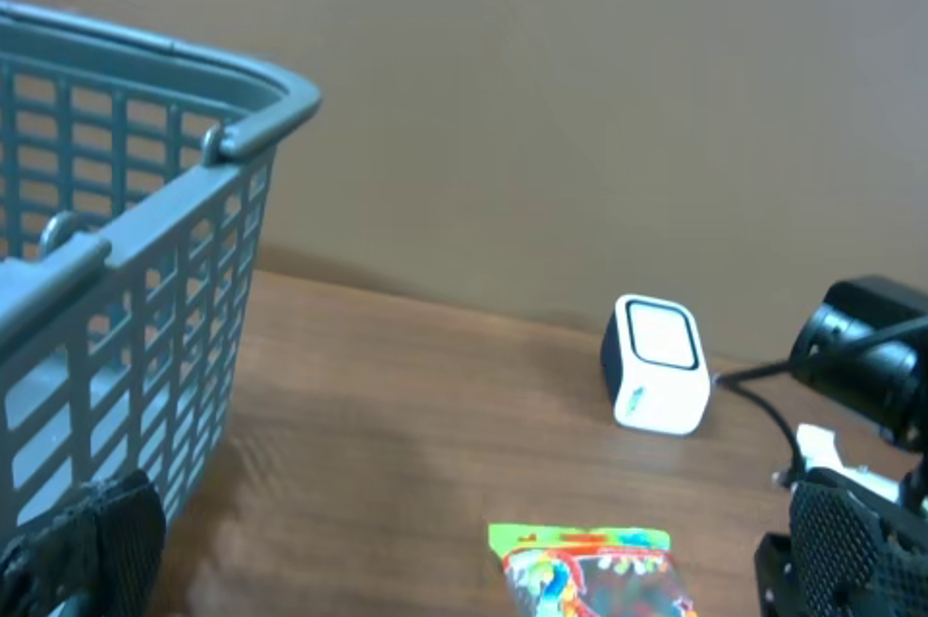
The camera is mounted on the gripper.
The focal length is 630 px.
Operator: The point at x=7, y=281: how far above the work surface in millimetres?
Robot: 282
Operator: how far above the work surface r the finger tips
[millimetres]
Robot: 295
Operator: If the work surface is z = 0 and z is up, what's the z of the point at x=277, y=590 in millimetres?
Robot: 0
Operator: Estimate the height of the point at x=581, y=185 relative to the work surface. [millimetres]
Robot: 176
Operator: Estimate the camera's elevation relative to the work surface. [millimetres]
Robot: 367
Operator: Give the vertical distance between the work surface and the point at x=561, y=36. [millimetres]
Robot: 319
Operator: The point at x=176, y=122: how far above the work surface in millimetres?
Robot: 235
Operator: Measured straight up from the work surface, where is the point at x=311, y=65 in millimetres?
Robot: 239
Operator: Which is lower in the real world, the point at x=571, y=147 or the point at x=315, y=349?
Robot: point at x=315, y=349
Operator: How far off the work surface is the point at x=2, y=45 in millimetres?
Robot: 257
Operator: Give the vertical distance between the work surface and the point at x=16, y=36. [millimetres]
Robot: 265
